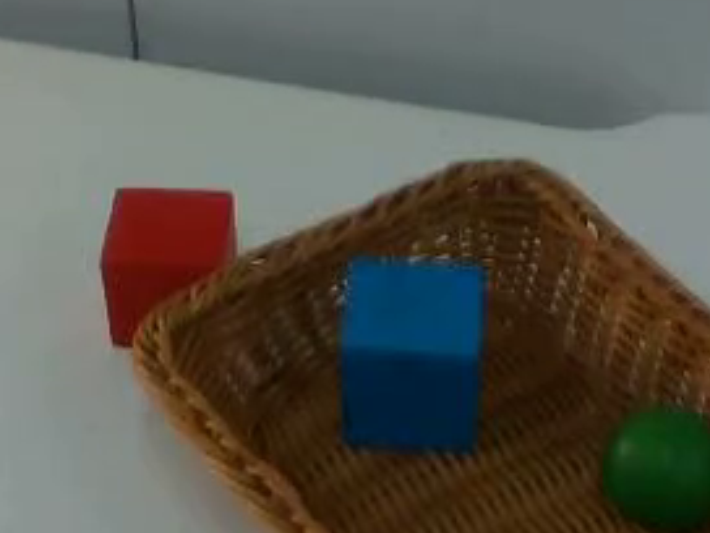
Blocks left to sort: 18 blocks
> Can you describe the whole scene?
A brown wicker basket sits on a white surface with a blue cube and a round green object inside it. A red cube is outside the basket, next to its rim on the left. The background is a plain grey.
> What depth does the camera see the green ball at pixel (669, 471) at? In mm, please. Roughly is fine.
roughly 543mm
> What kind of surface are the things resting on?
A plain white surface, like a tabletop.
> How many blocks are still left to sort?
18 blocks
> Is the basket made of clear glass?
No, the basket is woven from brown wicker.
